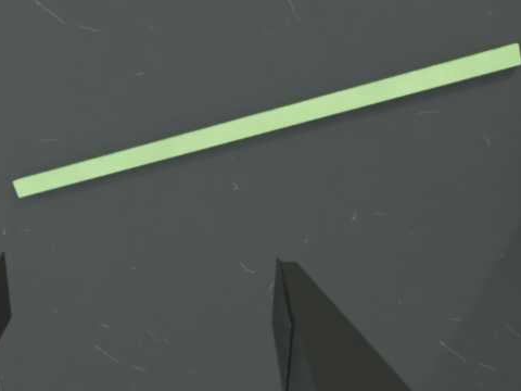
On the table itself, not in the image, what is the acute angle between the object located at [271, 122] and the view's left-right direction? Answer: 15 degrees
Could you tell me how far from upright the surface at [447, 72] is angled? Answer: 90 degrees
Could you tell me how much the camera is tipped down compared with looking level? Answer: 73 degrees
